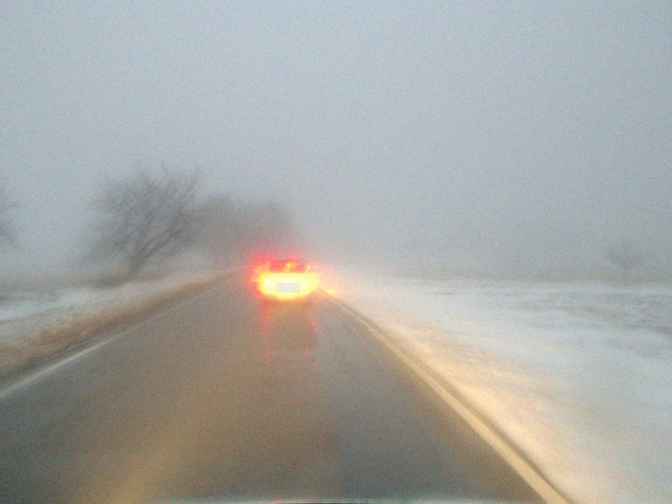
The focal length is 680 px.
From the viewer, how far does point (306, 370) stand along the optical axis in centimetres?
892

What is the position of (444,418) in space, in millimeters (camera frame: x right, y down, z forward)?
(1018, 1495, 6406)

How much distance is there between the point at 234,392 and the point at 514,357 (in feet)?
17.4

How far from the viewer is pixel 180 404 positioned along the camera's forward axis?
6.90 m

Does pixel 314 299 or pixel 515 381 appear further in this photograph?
pixel 314 299

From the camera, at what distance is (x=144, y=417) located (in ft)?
21.3

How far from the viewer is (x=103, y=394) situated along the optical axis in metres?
7.43

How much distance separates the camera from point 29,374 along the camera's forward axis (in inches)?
343

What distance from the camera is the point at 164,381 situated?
319 inches

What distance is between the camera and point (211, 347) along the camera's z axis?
1122 centimetres

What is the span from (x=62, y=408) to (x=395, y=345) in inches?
237

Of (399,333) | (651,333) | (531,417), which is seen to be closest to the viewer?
(531,417)

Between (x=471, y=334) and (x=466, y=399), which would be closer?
(x=466, y=399)

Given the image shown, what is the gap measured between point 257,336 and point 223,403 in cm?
589

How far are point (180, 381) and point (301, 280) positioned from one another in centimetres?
1279

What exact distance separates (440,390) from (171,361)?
4113 mm

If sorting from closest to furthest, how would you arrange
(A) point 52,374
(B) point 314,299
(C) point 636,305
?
(A) point 52,374, (B) point 314,299, (C) point 636,305

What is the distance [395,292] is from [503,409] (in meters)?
24.3

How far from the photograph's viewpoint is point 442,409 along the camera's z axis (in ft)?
21.8

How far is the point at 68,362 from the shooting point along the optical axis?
31.9 feet

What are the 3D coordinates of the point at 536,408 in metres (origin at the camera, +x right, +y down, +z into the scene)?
(1.98, 1.48, 6.77)

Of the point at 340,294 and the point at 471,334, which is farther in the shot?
the point at 340,294

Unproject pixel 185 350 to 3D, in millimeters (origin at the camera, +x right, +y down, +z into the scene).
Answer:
(-2412, 1508, 10867)
